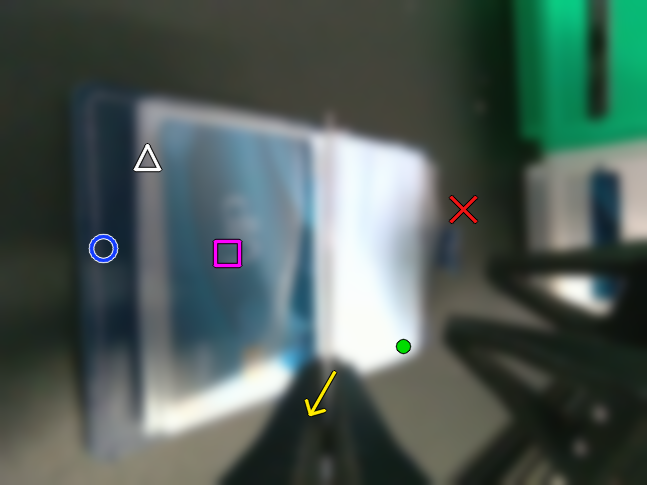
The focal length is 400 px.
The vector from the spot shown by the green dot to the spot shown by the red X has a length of 92 millimeters.
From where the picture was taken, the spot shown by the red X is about 235 millimeters away.
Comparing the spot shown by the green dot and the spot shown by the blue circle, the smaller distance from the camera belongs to the spot shown by the blue circle.
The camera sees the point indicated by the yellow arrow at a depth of 66 millimeters.
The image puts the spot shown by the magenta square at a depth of 120 millimeters.
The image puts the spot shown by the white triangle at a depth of 107 millimeters.
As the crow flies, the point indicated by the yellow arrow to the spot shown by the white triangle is 81 millimeters.
